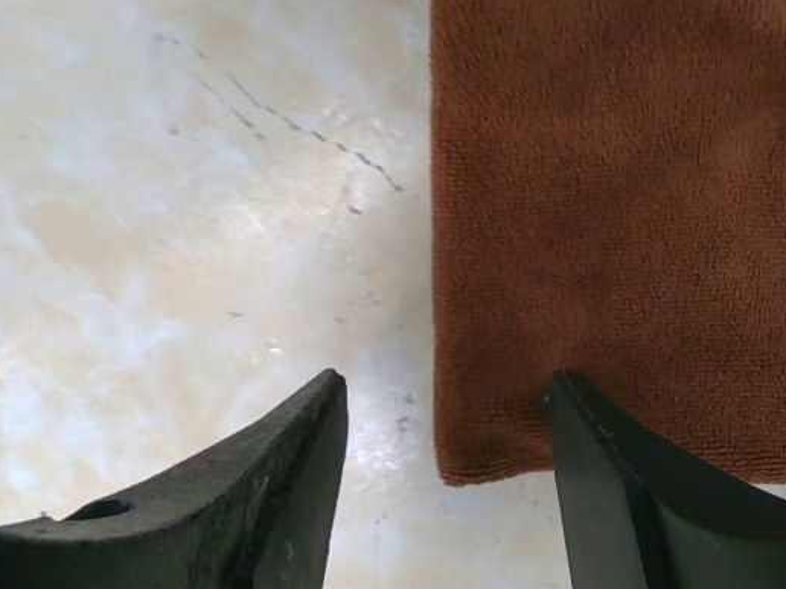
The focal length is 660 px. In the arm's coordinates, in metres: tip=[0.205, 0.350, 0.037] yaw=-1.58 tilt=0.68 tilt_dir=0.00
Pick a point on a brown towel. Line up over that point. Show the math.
Brown towel: pixel (774, 113)
Going straight down, the gripper lands at: (452, 362)
Gap right in the picture ~ 0.072 m
Gap up in the picture ~ 0.061 m
Picture right, in the arm's axes = (cos(yaw), sin(yaw)) = (cos(-1.58), sin(-1.58)) = (-0.009, -1.000)
Picture up, in the arm's axes = (-sin(yaw), cos(yaw)) = (1.000, -0.009)
Move = gap right * picture right + gap up * picture up = 0.072 * (-0.009, -1.000) + 0.061 * (1.000, -0.009) = (0.060, -0.073) m
Goal = tip + move = (0.205, 0.350) + (0.060, -0.073) = (0.265, 0.277) m
Distance to move = sqrt(0.060**2 + (-0.073)**2) = 0.094 m
Already lined up (within 0.02 m)? 0.094 >= 0.02, so no
